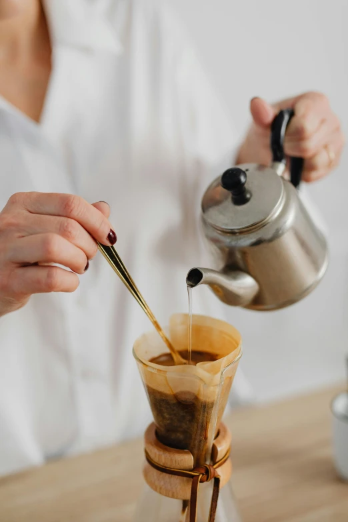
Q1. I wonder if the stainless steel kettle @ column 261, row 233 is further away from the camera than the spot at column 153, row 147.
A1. No

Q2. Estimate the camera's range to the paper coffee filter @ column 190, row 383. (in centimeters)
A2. The depth is 56.0 centimeters.

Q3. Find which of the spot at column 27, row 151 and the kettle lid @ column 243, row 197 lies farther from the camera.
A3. It would be the spot at column 27, row 151.

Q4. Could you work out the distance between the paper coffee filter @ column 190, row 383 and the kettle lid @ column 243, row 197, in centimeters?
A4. My estimate is 17.2 centimeters.

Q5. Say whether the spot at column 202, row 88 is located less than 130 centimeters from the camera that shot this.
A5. Yes

